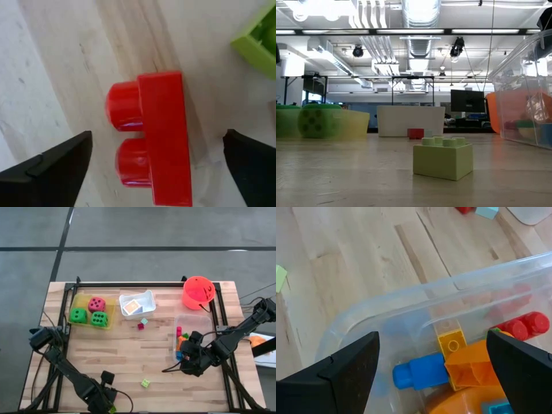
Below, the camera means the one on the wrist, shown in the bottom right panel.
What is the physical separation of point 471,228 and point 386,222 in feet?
0.446

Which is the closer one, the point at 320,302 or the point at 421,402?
the point at 421,402

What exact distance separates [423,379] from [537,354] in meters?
0.145

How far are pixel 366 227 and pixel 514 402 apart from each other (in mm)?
289

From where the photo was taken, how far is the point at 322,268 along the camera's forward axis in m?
0.264

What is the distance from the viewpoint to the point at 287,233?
0.901 ft

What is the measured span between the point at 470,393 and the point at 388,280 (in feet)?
0.576

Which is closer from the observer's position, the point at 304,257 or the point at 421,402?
the point at 421,402

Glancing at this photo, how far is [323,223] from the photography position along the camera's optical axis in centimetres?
28.3

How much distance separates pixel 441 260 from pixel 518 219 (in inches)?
6.27

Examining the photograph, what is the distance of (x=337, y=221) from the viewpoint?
0.285 meters

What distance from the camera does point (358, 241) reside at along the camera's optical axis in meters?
0.279

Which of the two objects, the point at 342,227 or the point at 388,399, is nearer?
the point at 388,399

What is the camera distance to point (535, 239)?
0.302 metres

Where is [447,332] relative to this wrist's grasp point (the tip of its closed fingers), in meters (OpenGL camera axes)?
(0.030, -0.011, -0.142)

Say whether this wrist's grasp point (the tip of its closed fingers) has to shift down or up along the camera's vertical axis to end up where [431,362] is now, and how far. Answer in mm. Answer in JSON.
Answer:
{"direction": "down", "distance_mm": 38}

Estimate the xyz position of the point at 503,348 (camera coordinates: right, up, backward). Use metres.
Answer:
(0.043, -0.018, -0.088)

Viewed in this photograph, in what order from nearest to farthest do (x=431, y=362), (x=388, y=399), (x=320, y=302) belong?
(x=431, y=362), (x=388, y=399), (x=320, y=302)

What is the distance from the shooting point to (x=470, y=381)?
189 mm

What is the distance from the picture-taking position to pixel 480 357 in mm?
181

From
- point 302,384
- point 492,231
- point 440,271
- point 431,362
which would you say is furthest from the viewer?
point 492,231

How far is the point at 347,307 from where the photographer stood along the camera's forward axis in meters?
0.252

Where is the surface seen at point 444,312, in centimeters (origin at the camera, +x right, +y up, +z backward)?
(4.2, -0.3, -25.9)

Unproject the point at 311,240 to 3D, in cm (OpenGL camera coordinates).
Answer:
(-14.9, 10.2, -27.4)

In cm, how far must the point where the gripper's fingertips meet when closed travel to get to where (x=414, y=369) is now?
10.3

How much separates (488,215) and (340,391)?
33.3 centimetres

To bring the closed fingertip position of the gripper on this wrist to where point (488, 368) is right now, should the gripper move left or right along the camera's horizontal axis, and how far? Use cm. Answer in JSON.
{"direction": "right", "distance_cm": 5.7}
